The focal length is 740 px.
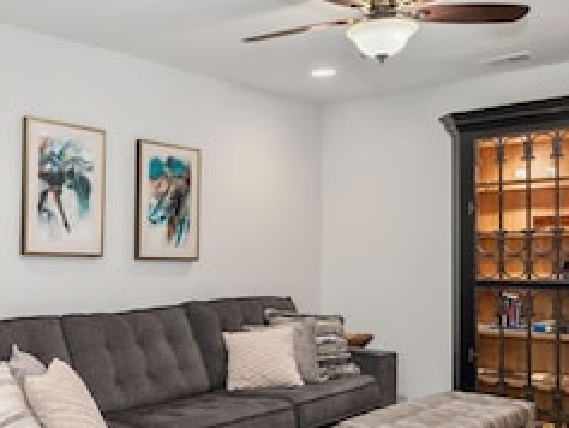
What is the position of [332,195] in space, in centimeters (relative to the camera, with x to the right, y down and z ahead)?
(35, -13, 620)

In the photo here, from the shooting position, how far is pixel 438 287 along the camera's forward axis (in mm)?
5635

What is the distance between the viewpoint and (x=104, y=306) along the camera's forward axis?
14.2ft

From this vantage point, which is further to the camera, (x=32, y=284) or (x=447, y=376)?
(x=447, y=376)

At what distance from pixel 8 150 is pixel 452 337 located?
3.31m

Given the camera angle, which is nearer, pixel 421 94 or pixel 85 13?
pixel 85 13

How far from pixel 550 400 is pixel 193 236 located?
2.45 meters

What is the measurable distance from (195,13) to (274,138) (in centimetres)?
199

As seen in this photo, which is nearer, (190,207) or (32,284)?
(32,284)

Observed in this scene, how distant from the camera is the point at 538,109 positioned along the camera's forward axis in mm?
4877

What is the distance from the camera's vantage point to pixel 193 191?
16.3ft

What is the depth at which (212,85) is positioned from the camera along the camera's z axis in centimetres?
522

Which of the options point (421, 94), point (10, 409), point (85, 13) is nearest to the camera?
point (10, 409)

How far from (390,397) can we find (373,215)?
1583mm

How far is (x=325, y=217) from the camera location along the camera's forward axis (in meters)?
6.22

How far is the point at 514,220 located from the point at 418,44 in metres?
1.30

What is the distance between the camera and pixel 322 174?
6.25 meters

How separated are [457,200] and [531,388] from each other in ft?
4.18

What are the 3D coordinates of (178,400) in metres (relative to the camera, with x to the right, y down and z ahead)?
(-0.59, 1.02, 3.96)

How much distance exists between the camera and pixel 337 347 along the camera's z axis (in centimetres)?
475

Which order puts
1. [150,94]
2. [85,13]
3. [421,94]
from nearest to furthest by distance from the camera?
[85,13], [150,94], [421,94]

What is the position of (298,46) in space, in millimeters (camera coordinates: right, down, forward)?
(54, -974, 4546)

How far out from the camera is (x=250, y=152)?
5.54 metres
